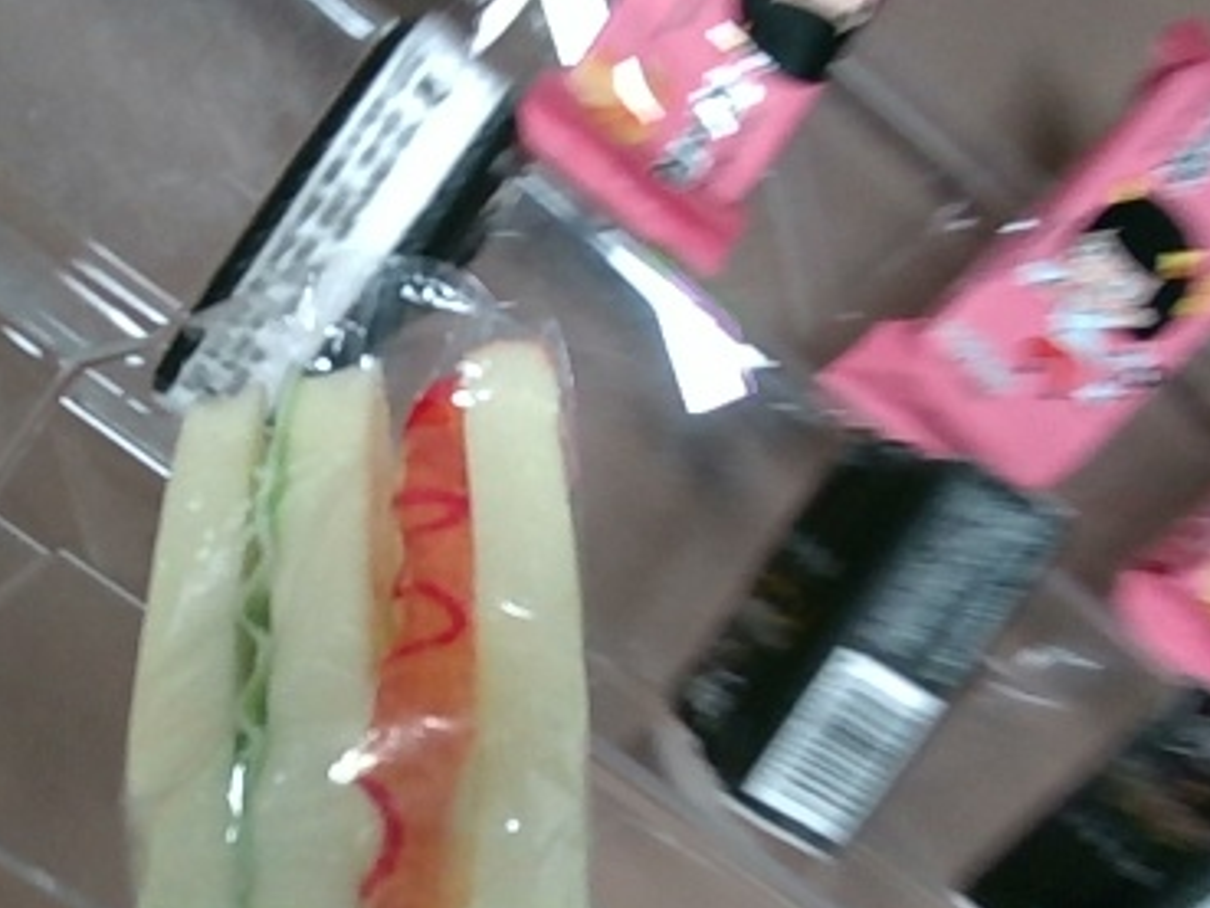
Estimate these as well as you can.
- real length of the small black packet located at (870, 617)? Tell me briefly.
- Best guess, 73 mm.
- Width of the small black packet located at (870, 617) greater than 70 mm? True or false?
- false
